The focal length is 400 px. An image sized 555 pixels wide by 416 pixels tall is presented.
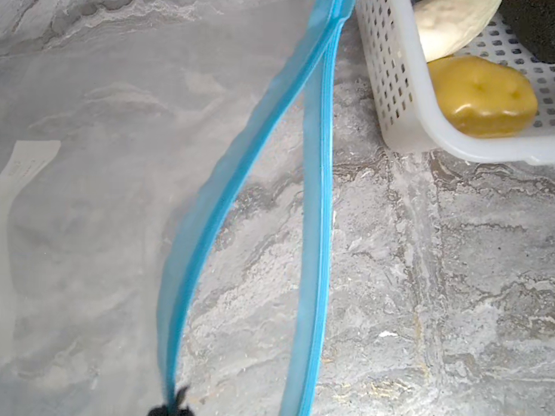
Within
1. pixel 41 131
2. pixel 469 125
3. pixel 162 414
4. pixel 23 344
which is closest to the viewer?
pixel 162 414

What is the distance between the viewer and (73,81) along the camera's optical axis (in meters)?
0.314

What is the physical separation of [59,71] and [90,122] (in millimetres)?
53

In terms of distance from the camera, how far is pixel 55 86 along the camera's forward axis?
1.011 feet

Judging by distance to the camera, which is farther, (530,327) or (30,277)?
(530,327)

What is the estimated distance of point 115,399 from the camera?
10.97 inches

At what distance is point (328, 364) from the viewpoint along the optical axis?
332 mm

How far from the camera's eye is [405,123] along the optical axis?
0.326 metres

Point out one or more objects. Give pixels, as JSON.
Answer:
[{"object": "blue zipper", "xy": [313, 241]}]

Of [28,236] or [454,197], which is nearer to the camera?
[28,236]

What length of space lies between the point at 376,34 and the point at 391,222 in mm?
144

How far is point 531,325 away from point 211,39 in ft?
1.141

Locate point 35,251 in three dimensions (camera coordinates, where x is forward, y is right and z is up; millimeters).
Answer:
(280, -190, -32)

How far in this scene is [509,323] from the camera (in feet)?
1.255

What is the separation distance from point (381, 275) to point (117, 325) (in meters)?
0.216

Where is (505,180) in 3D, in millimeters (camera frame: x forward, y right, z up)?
(410, 189, 23)

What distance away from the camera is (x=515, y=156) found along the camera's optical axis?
282 millimetres

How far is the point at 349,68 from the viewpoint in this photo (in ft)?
1.288
